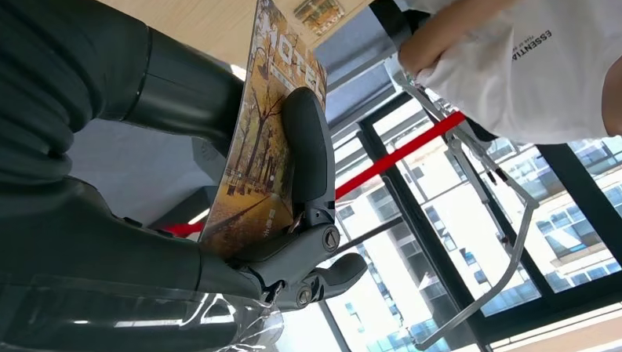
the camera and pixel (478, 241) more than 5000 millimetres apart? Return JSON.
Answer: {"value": false}
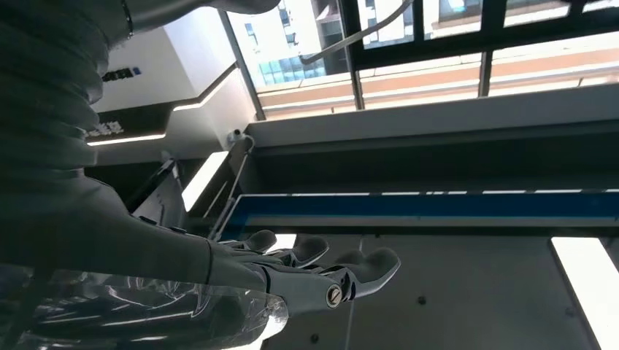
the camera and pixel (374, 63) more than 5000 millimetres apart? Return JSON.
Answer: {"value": false}
